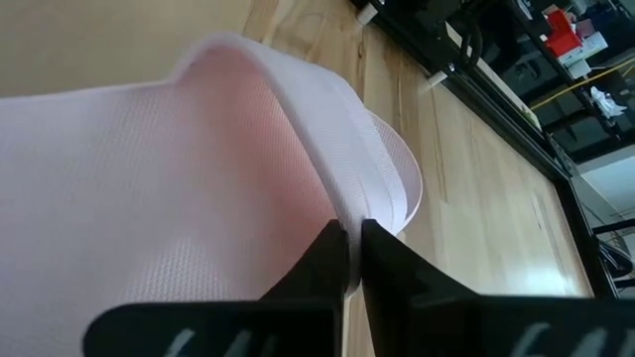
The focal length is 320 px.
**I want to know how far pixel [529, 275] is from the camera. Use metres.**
0.312

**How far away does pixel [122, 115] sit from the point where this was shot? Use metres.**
0.129

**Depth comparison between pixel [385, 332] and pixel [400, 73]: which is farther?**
pixel [400, 73]

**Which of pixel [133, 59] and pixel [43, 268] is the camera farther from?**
pixel [133, 59]

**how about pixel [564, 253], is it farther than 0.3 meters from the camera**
Yep

